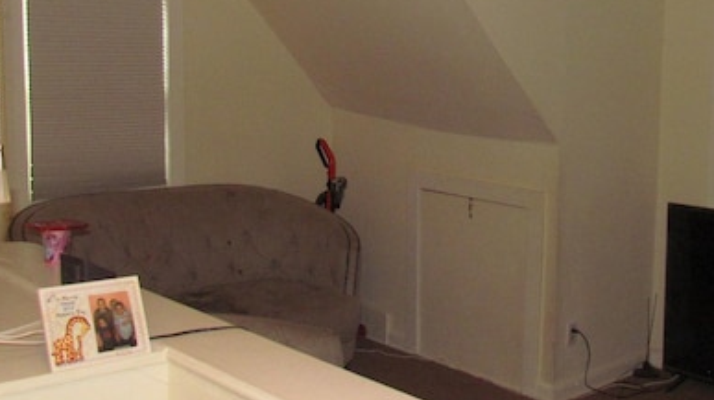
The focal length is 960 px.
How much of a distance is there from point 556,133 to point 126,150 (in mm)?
2246

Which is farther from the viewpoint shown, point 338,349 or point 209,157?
point 209,157

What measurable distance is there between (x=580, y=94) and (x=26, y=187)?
276 centimetres

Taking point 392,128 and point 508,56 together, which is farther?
point 392,128

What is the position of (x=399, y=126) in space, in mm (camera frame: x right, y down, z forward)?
(242, -419, 5431)

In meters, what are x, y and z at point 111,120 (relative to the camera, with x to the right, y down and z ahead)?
(-1.27, -0.41, 5.05)

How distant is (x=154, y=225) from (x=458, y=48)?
176 cm

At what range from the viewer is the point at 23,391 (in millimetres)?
1645

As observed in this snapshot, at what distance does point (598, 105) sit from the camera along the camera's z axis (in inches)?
186

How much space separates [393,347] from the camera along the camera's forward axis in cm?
554

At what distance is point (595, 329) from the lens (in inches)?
192

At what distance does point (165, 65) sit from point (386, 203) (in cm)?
146

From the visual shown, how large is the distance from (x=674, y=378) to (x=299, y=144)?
2513mm

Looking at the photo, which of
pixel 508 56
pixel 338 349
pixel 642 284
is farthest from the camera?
pixel 642 284

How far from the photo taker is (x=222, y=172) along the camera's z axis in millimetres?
5508

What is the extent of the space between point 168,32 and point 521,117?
197cm

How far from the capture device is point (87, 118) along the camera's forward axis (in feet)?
16.3

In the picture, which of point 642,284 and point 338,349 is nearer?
point 338,349

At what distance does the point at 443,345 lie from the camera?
526 cm

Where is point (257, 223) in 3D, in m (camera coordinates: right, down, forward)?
(-0.53, 0.13, 5.22)

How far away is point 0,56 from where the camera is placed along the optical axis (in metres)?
4.69

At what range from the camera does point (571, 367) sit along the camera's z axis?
477cm

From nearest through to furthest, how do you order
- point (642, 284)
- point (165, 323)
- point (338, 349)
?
point (165, 323) < point (338, 349) < point (642, 284)
